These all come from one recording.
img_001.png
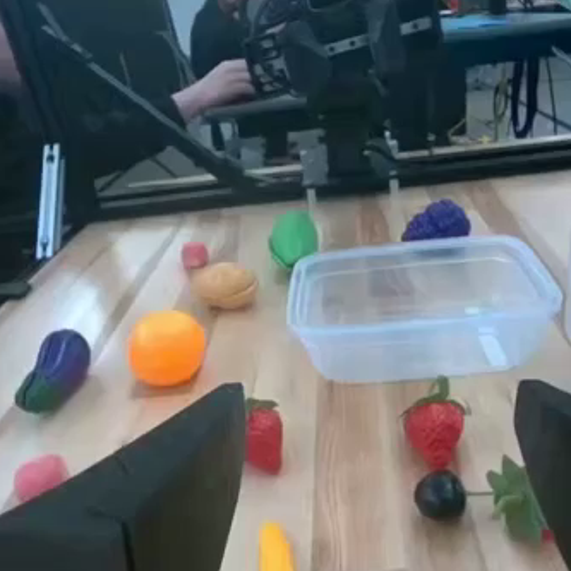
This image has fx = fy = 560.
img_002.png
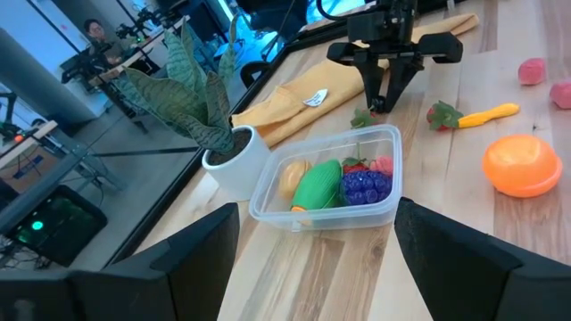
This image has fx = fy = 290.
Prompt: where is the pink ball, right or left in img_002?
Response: right

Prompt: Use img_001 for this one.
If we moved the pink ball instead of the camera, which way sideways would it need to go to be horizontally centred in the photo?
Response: right

